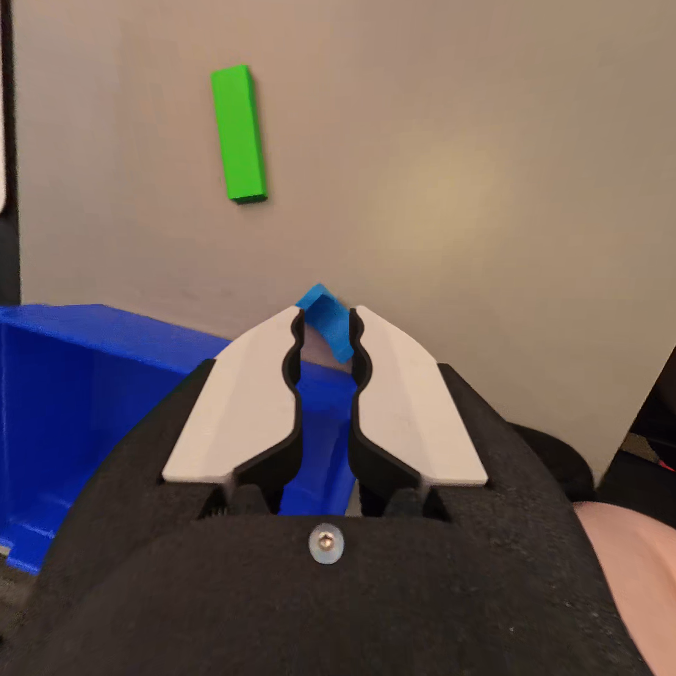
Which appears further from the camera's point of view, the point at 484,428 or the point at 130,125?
the point at 130,125

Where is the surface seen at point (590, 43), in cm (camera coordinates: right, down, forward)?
(16.5, -19.4, 19.8)

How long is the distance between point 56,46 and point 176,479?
38.2 centimetres

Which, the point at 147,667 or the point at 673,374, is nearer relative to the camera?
the point at 147,667

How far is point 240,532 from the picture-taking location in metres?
0.051

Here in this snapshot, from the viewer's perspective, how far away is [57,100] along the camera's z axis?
250 mm

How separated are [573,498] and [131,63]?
0.505 metres

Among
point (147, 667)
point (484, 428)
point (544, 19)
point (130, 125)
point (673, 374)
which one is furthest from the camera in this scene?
point (673, 374)

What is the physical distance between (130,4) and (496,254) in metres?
0.346

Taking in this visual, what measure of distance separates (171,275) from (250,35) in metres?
0.200

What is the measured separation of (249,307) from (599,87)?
299mm

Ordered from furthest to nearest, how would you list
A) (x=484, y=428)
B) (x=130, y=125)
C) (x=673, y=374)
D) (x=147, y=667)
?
(x=673, y=374) → (x=130, y=125) → (x=484, y=428) → (x=147, y=667)

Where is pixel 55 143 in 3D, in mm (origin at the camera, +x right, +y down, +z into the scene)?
(-252, -175, 260)

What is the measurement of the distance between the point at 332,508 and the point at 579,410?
0.218m

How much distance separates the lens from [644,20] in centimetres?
19.2

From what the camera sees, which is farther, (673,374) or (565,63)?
(673,374)

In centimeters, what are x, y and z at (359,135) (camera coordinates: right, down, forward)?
(1.6, -15.6, 22.9)

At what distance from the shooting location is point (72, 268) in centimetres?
28.8

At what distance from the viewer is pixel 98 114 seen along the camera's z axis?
249mm

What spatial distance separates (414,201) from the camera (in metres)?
0.236

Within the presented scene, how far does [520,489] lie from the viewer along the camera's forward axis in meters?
0.064

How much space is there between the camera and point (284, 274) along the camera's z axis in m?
0.263

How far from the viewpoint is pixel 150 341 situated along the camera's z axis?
21.6cm
